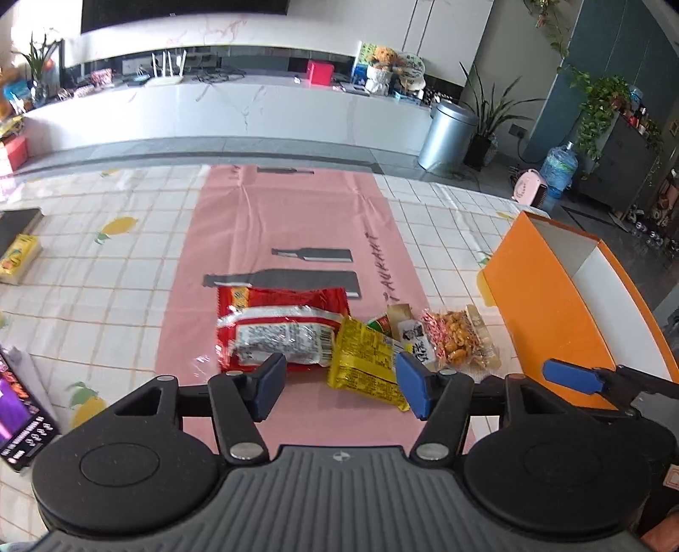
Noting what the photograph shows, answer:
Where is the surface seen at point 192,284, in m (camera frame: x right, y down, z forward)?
(-0.161, 0.000, 0.318)

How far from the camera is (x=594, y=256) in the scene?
0.413 metres

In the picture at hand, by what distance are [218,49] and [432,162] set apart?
54.80 inches

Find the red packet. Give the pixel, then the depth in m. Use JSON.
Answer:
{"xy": [279, 327], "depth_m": 0.256}

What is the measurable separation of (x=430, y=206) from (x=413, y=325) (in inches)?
11.14

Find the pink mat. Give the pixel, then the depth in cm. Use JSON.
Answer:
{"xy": [293, 224], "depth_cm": 41.9}

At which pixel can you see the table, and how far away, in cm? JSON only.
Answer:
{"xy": [127, 263], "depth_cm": 31.5}

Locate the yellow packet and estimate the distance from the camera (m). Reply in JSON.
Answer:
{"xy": [369, 361], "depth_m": 0.263}

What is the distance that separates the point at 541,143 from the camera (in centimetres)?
203.8

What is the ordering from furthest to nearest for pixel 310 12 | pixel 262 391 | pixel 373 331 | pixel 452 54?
pixel 452 54
pixel 310 12
pixel 373 331
pixel 262 391

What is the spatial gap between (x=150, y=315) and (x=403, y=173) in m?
1.519

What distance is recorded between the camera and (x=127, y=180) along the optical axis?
422mm

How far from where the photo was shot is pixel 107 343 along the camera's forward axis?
24.6 centimetres

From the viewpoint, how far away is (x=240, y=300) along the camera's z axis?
0.274 meters

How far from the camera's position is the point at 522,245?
0.353 m

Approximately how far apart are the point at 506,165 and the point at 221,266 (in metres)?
2.488

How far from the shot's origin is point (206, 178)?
458 millimetres

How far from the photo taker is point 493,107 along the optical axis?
168.7 cm

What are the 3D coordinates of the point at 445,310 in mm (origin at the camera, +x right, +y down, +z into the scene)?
(127, 32, 370)

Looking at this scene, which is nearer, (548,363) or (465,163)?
(548,363)

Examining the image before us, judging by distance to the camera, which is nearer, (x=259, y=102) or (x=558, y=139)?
(x=259, y=102)
